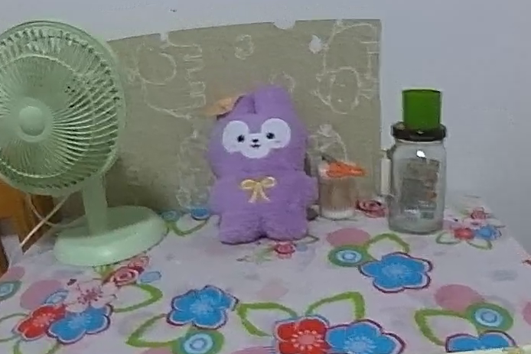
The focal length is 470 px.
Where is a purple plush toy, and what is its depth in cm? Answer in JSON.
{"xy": [263, 190], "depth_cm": 60.5}
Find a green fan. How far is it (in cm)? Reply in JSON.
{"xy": [46, 101], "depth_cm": 45.1}
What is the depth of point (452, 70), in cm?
67.2
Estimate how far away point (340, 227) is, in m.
0.655
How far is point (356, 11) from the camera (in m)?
0.634
